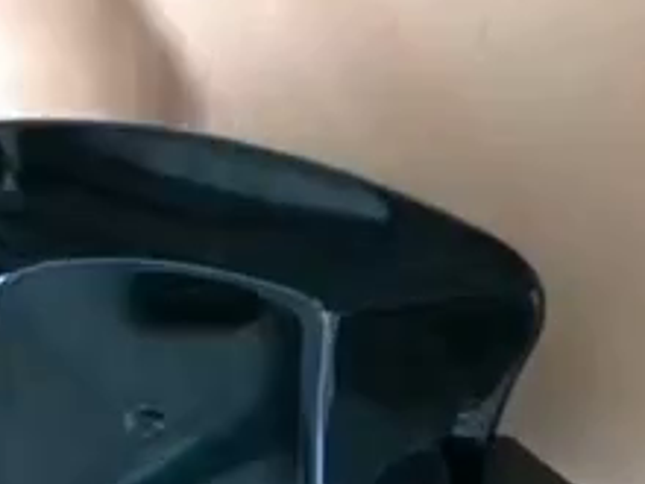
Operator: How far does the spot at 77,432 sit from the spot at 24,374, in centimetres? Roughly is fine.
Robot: 1 centimeter
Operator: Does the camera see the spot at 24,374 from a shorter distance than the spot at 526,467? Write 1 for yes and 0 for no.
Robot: 0
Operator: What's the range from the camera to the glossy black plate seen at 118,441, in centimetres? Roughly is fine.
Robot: It's 12 centimeters away.
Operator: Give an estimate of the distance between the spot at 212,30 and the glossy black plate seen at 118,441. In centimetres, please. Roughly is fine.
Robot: They're about 6 centimeters apart.
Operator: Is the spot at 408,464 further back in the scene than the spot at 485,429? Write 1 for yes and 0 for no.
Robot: 0
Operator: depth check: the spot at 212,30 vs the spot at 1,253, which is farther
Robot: The spot at 212,30 is the more distant one.
